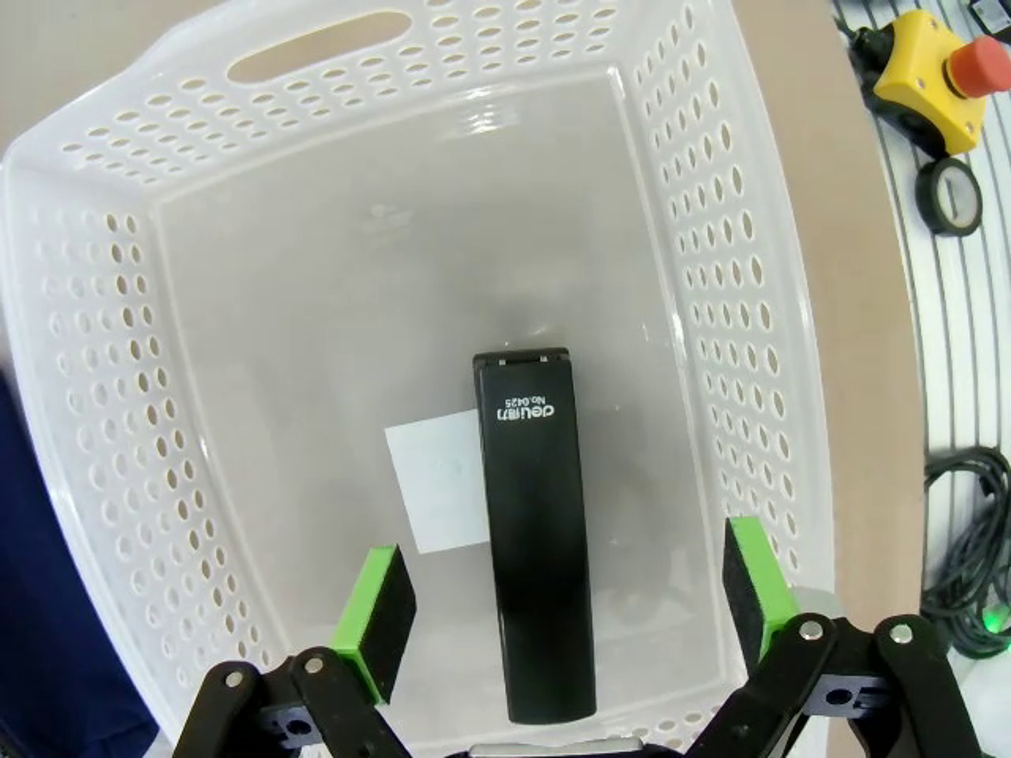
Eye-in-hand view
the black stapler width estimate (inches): 1.1
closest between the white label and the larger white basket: larger white basket
